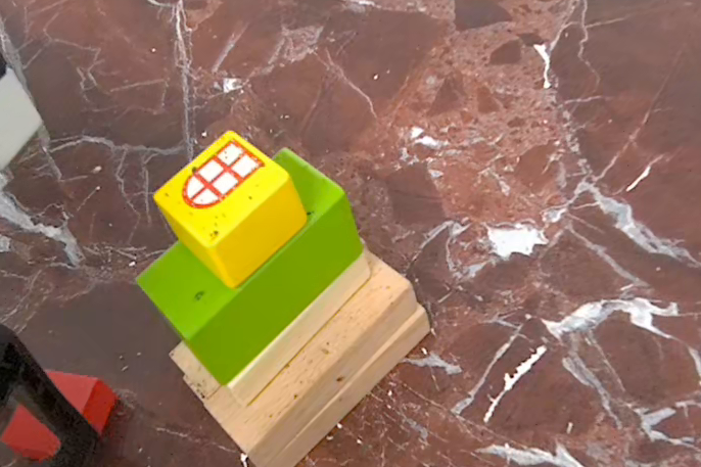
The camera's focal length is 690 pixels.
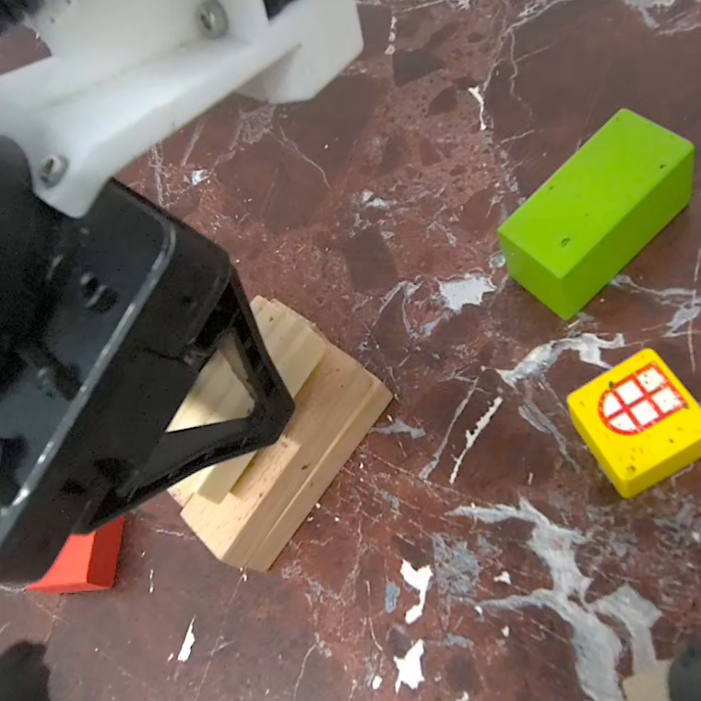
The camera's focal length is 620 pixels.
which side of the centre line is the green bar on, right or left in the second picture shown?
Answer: right
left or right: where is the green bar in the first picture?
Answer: left
